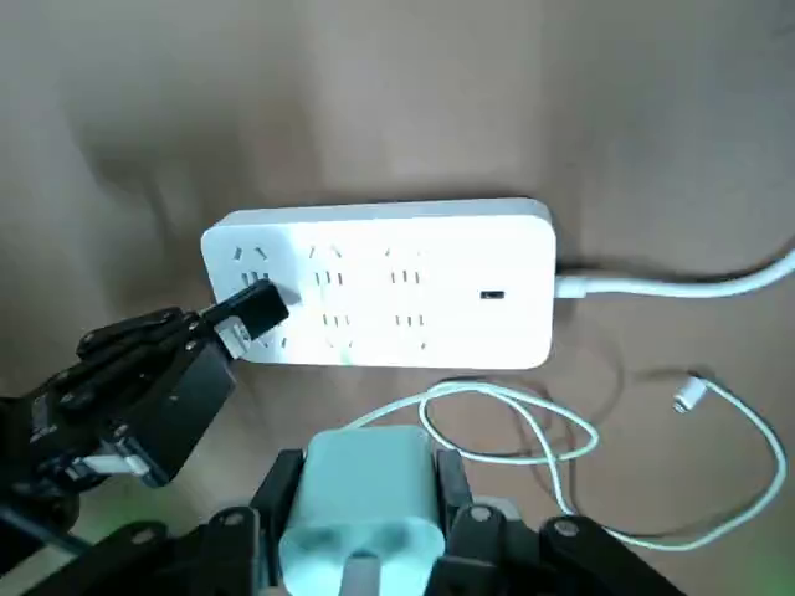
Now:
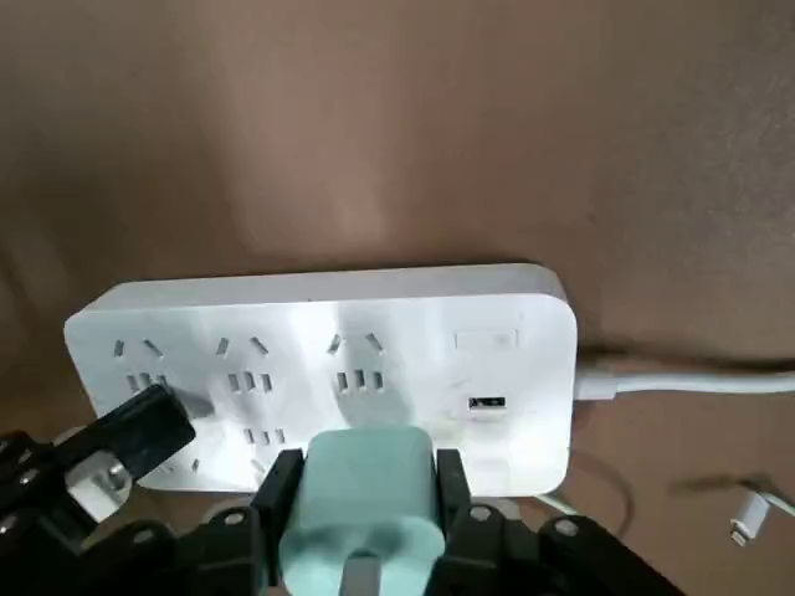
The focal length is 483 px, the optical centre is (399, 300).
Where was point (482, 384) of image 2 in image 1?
[489, 280]
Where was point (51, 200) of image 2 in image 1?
[189, 150]
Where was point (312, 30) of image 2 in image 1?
[377, 30]
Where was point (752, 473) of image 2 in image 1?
[697, 365]
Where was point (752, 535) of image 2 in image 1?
[689, 407]
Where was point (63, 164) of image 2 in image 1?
[200, 124]
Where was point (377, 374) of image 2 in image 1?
[415, 273]
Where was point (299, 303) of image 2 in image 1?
[364, 221]
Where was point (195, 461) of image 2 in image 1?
[284, 339]
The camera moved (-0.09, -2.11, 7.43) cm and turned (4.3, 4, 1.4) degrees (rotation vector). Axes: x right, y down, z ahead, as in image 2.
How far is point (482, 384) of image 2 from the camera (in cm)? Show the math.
Match in image 1: (489, 280)
Lens distortion: small
With the camera's turn undone = (489, 280) rotated by (-4.3, -4, -1.4) degrees = (454, 315)
Shift in y = 315 - 384 = -69 px
Pixels from centre = 315 - 300 = 15 px
Depth = (focal length * move down - pixels from centre * move ahead) / shift = (483 * (-2.11) - 15 * 7.43) / (-69) = (-1019.13 - 111.45) / (-69) = -1130.58 / (-69) = 16.4 cm
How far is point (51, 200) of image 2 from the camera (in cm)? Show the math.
Match in image 1: (189, 150)
Lens distortion: small
With the camera's turn undone = (189, 150) rotated by (-4.3, -4, -1.4) degrees = (149, 190)
Shift in x = 149 - 51 = 98 px
Pixels from centre = 149 - 399 = -250 px
Depth = (focal length * move right - pixels from centre * move ahead) / shift = (483 * (-0.09) - (-250) * 7.43) / 98 = (-43.47 - (-1857.5)) / 98 = 1814.03 / 98 = 18.5 cm
